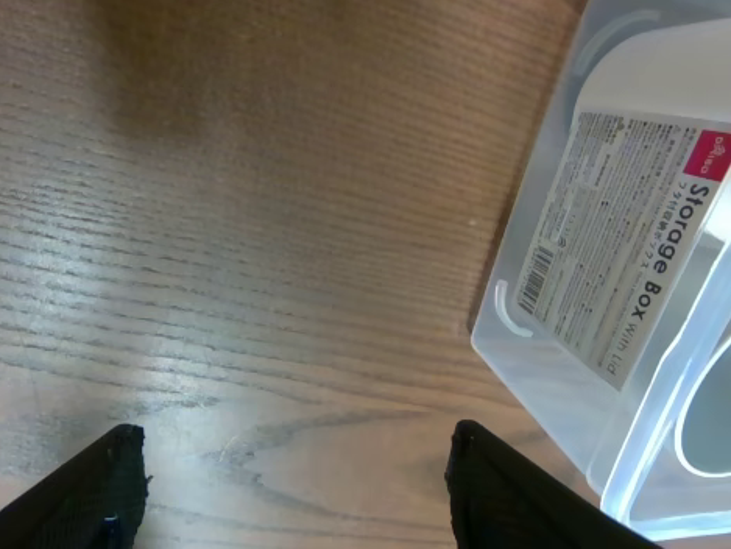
side offset the container @ (x=627, y=331): 10 centimetres right.
gripper advance to level with the container @ (x=627, y=331): 5 centimetres.
